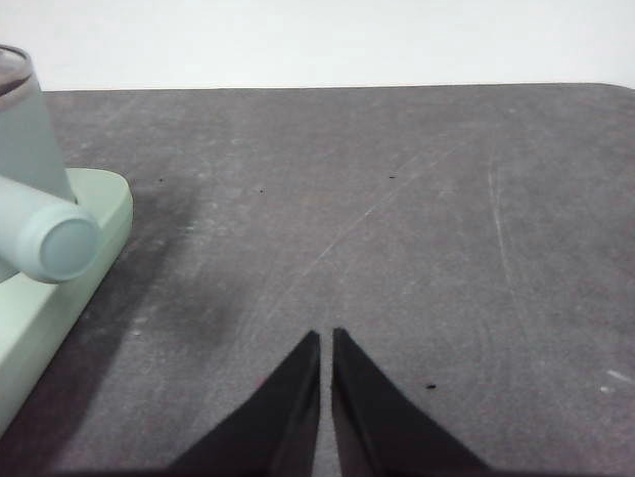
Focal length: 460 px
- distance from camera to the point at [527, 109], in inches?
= 23.2
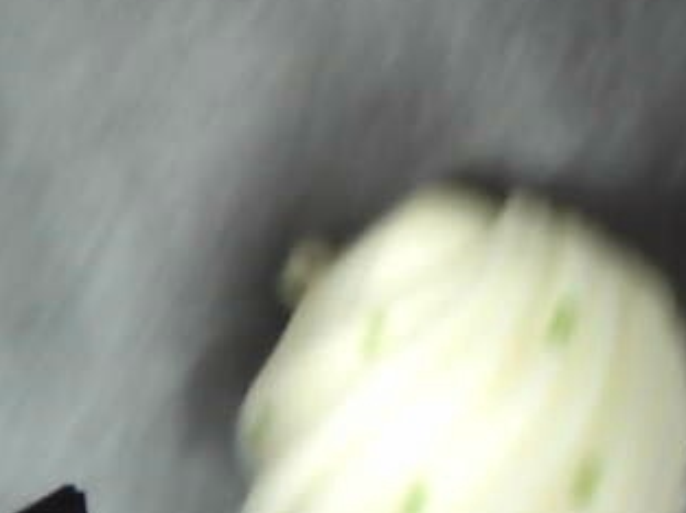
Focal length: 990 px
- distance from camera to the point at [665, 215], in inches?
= 5.0
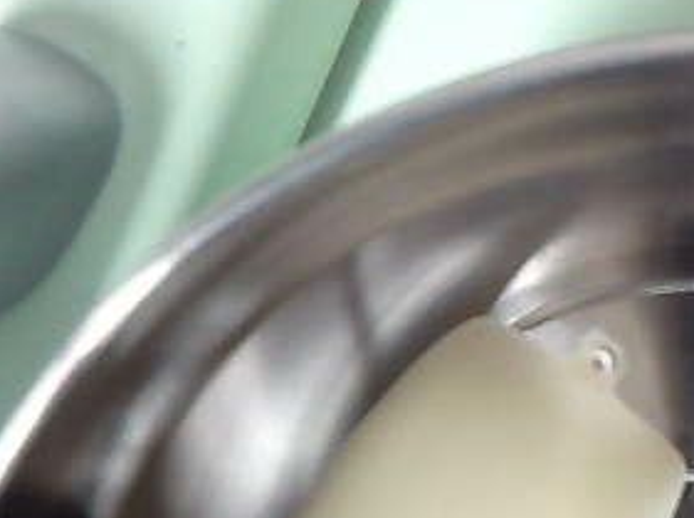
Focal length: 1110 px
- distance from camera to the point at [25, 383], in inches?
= 6.1
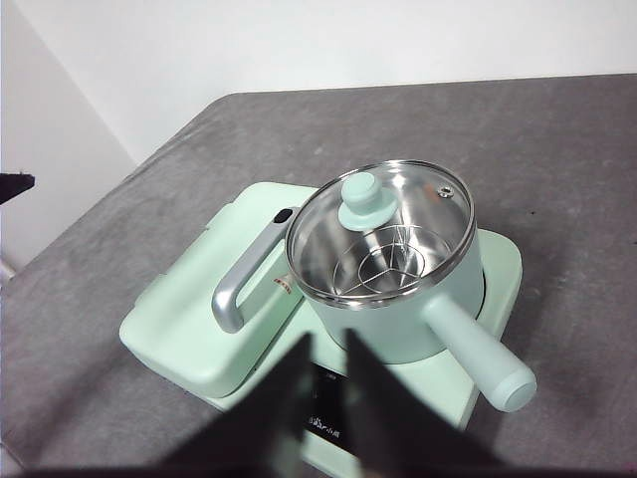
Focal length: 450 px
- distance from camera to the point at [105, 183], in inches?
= 53.2
